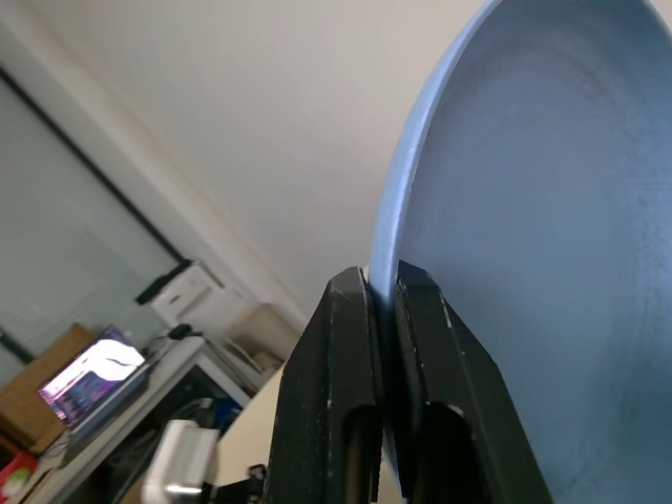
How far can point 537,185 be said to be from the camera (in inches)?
5.75

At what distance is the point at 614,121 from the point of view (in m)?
0.162

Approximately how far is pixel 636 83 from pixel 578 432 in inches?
5.33

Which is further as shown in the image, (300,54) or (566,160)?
(300,54)

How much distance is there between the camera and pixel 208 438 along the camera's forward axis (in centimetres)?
22.8

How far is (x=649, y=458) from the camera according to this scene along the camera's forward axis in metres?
0.155

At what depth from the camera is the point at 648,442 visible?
0.159 metres

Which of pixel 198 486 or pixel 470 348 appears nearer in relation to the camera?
pixel 470 348

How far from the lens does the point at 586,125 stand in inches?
6.16

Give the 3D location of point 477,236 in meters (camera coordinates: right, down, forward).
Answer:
(0.045, -0.005, 0.126)

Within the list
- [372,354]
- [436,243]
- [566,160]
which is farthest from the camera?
[566,160]

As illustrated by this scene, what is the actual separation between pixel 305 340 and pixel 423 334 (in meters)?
0.020

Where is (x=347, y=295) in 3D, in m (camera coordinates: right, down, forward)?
(0.003, 0.008, 0.075)

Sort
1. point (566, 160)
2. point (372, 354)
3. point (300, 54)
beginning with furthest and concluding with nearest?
1. point (300, 54)
2. point (566, 160)
3. point (372, 354)

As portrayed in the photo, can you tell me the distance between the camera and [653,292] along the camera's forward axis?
0.180 m

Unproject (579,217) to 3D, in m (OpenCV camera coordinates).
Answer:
(0.100, -0.014, 0.165)

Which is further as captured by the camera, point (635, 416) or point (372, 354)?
point (635, 416)

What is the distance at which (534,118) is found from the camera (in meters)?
0.138

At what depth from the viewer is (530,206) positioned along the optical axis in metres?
0.145

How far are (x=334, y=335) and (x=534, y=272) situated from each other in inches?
4.41

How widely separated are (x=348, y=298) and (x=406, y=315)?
0.011 m

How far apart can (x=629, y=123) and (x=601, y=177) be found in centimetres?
2.3

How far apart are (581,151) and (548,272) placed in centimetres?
4.9
